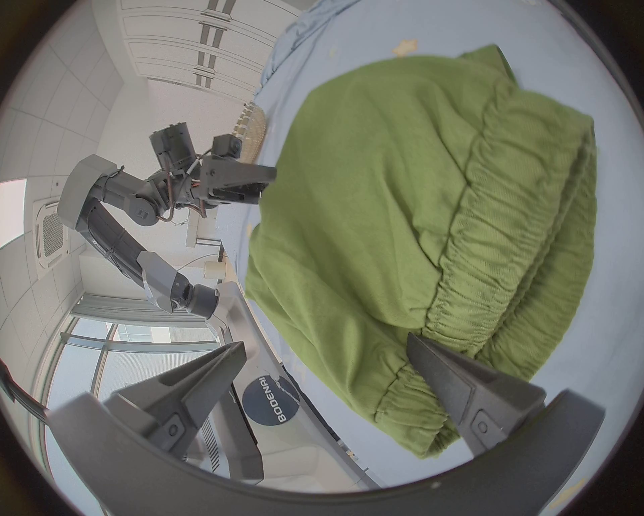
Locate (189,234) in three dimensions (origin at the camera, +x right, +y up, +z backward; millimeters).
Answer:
(-2424, 449, -2704)

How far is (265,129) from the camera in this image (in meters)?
0.40

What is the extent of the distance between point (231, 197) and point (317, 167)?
114mm

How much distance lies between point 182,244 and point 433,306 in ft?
12.57

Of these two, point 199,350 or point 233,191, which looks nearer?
point 233,191

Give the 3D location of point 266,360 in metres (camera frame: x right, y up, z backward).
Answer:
(-0.090, -0.165, -0.253)

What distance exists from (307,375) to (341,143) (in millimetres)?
238

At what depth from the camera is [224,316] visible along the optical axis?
0.38 m

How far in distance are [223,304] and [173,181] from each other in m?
0.31

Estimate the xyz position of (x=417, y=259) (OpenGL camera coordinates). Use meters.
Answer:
(0.050, 0.000, -0.083)

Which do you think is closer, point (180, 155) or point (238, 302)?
point (180, 155)

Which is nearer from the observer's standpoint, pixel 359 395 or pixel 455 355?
pixel 455 355

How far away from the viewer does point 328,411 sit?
14.6cm

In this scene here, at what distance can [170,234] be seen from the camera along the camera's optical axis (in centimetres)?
260.2

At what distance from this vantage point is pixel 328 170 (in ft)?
0.48

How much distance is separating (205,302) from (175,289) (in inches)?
3.30

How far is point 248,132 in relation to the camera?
0.35m

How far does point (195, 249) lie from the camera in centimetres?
295.2

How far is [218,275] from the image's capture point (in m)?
2.96

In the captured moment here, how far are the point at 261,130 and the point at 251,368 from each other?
531 millimetres

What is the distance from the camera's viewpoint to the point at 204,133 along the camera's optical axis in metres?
1.88

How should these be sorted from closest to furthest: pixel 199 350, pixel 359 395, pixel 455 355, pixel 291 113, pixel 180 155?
pixel 455 355 < pixel 359 395 < pixel 180 155 < pixel 291 113 < pixel 199 350

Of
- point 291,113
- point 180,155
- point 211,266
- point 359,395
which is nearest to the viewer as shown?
point 359,395
